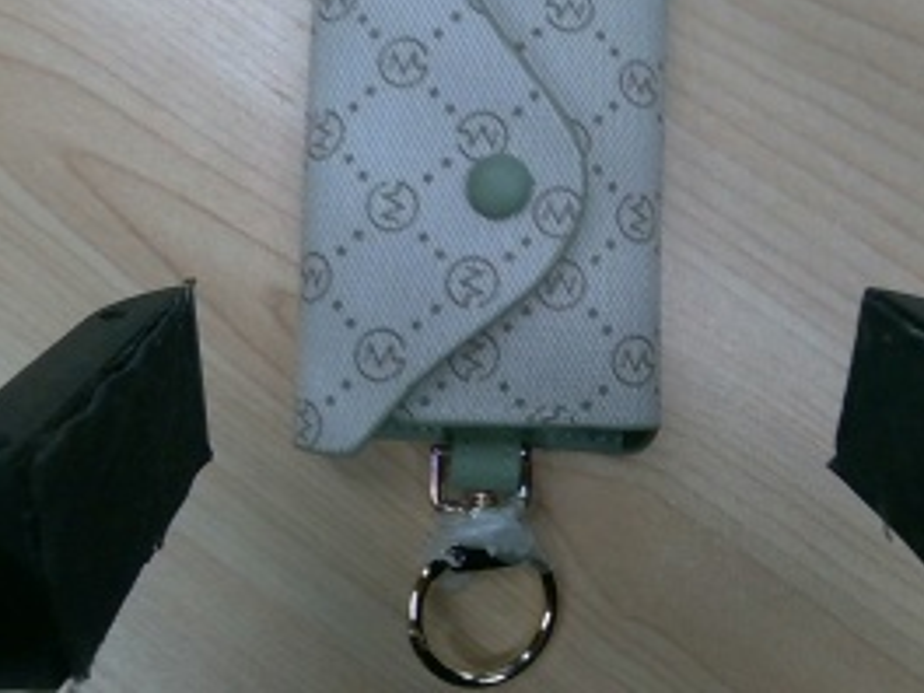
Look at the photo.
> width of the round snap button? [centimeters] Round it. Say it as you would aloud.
one centimetre
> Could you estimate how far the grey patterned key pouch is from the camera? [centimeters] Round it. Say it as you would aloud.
twelve centimetres
